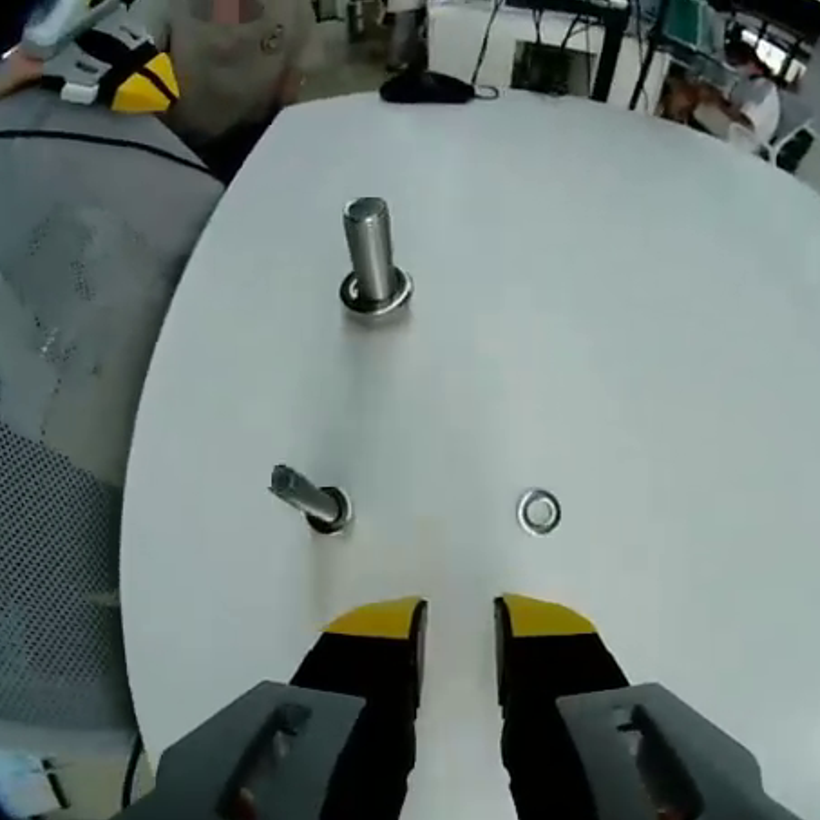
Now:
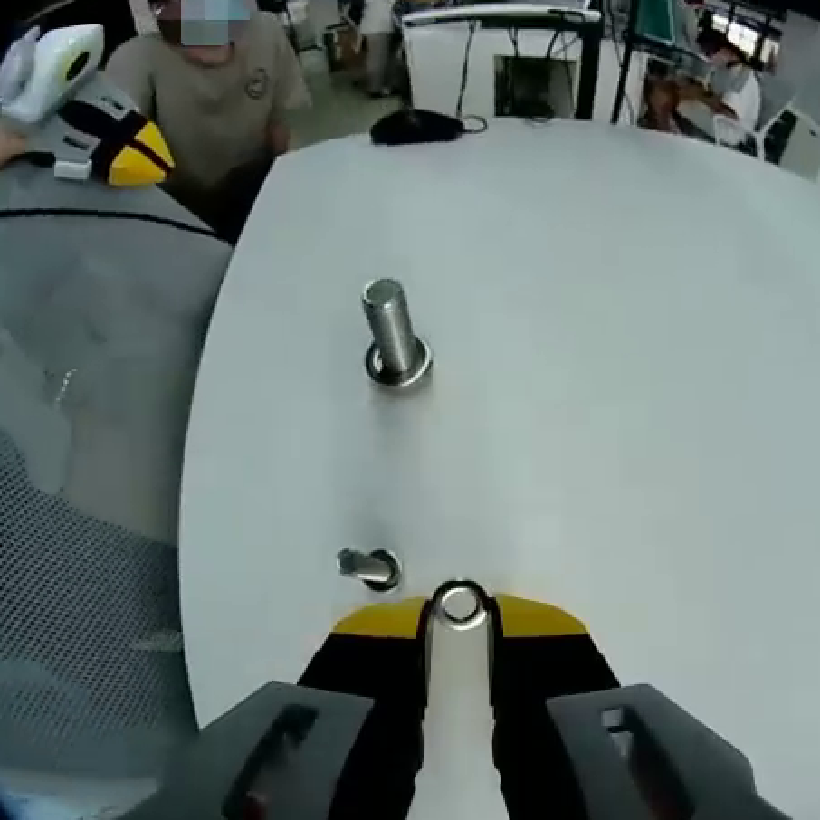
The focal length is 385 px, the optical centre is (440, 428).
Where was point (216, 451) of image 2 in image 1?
[177, 377]
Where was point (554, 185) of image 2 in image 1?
[560, 154]
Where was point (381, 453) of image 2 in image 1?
[345, 386]
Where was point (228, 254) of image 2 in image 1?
[220, 192]
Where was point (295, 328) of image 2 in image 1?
[276, 260]
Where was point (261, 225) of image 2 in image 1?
[258, 167]
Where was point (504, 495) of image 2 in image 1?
[474, 441]
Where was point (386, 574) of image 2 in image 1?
[333, 514]
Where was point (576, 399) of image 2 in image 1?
[562, 351]
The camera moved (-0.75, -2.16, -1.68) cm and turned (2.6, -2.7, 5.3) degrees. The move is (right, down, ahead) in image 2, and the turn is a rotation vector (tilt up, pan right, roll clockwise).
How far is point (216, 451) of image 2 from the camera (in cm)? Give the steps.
Same point in image 1: (177, 377)
Lens distortion: too large to triangulate
Depth ≈ 21.2 cm
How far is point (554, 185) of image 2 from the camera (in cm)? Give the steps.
Same point in image 1: (560, 154)
Lens distortion: too large to triangulate
Depth ≈ 30.6 cm
